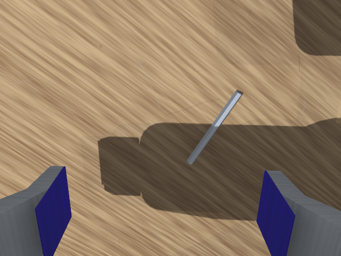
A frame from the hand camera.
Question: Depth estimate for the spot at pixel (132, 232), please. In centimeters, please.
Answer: 14.9 centimeters.

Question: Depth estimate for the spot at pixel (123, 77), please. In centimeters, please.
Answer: 11.7 centimeters.

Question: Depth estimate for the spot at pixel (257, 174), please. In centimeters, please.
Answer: 13.3 centimeters.

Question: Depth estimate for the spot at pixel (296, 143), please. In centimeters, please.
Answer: 12.7 centimeters.

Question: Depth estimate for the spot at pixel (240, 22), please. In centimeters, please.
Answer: 10.9 centimeters.

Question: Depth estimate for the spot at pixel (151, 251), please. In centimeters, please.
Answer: 15.3 centimeters.

